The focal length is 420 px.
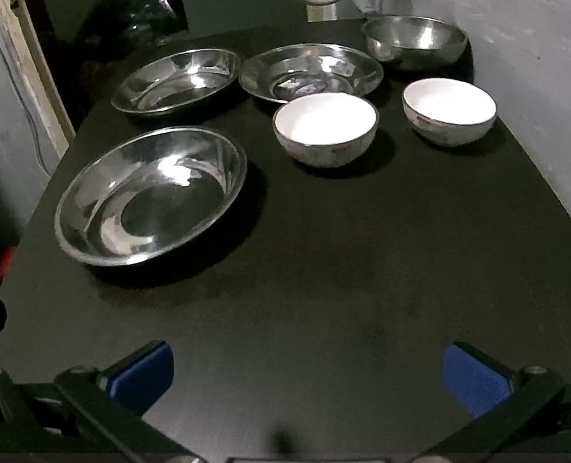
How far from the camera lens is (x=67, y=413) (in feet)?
0.241

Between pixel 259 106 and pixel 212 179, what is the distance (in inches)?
5.54

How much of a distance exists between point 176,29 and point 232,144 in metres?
1.626

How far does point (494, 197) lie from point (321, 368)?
19.7cm

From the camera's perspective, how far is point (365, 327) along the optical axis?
246 mm

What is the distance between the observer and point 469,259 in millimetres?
270

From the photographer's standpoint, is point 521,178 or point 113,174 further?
point 113,174

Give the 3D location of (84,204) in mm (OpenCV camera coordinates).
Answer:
(-174, -24, 337)

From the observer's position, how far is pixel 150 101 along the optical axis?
0.492 metres

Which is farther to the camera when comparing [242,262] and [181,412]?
[242,262]

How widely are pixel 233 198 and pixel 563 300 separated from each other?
0.783 feet

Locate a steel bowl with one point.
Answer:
[415, 41]

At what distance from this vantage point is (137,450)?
0.192 feet

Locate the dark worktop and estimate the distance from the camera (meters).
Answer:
(361, 258), 0.284 meters

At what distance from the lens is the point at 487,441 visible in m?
0.058

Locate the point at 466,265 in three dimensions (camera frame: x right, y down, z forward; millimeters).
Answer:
(122, 23, 267)

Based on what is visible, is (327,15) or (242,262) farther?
(327,15)

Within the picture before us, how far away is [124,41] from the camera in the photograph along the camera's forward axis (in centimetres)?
163.2

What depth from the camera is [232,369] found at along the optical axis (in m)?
0.237
